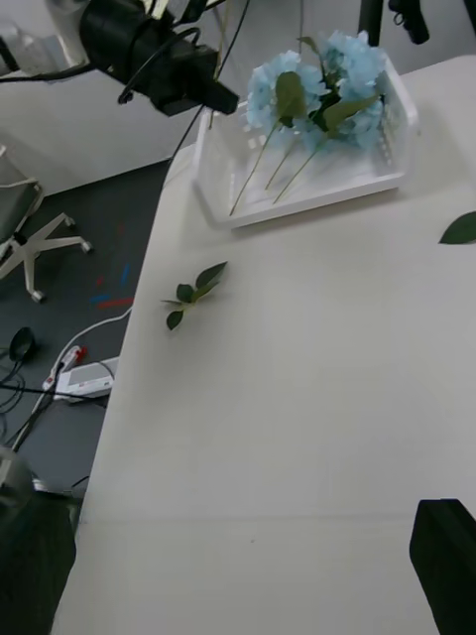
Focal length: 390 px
From the lens, the point at (51,115) is about 2.255 meters away.
Looking through the camera, the blue flowers at (316,83) is about 0.664 meters away.
Out of the point at (37,394) and the point at (212,98), the one further from the camera is the point at (37,394).
Between the point at (229,144) and the point at (358,152), the object deeper in the scene is the point at (229,144).
The point at (297,42) lies at roughly 1.842 meters from the camera.
The point at (365,74) is at a depth of 0.628 meters.
